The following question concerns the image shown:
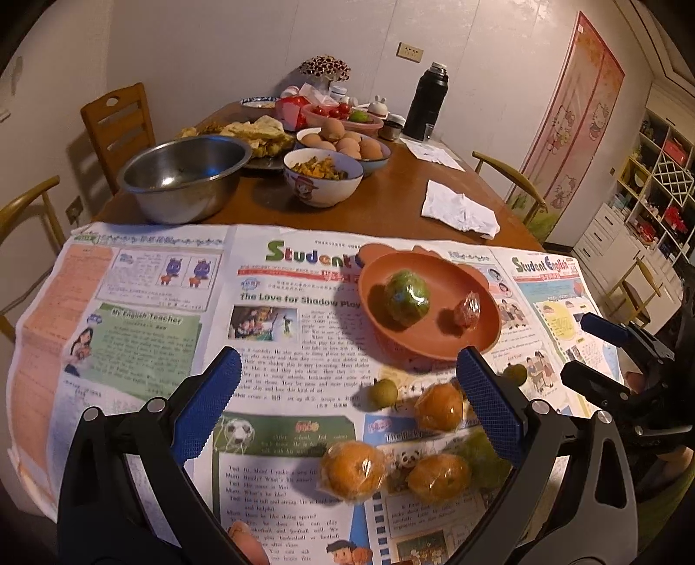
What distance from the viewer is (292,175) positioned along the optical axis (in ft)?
1.039

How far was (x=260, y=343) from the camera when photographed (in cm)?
20.6

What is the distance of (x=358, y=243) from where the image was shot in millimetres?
317

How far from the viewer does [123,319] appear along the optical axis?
183 millimetres

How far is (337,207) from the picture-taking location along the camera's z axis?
1.242 feet

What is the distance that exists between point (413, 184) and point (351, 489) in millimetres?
514

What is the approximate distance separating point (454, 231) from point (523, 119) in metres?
1.429

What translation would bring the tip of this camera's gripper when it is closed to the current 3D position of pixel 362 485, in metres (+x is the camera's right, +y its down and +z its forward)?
(0.009, 0.087, -0.009)

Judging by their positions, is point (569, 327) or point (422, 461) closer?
point (422, 461)

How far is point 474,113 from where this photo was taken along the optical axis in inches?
43.36

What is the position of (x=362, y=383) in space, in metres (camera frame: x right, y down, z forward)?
(0.012, 0.085, 0.201)

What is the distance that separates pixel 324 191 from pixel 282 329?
0.188m

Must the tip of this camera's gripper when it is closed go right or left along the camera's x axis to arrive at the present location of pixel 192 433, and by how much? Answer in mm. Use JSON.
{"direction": "left", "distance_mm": 48}

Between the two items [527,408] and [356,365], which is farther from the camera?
[356,365]

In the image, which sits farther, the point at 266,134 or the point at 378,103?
the point at 378,103

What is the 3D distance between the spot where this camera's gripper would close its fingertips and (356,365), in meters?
0.088

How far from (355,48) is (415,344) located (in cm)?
115.4

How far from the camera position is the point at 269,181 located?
40.0 cm

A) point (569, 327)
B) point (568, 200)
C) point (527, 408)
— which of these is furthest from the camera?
point (568, 200)

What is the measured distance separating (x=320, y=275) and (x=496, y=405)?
21.7 centimetres

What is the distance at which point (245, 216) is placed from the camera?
0.324m

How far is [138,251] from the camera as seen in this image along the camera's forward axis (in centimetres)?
23.9

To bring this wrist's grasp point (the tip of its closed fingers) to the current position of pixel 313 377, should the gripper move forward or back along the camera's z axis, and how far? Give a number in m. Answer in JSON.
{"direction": "forward", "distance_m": 0.066}

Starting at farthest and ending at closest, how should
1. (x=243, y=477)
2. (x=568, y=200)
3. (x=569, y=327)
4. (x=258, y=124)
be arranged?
(x=568, y=200) → (x=258, y=124) → (x=569, y=327) → (x=243, y=477)

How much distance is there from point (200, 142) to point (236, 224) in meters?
0.178

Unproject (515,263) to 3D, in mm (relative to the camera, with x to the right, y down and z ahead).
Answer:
(280, -24, 381)

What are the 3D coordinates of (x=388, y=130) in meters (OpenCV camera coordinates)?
(0.119, -0.424, 0.682)
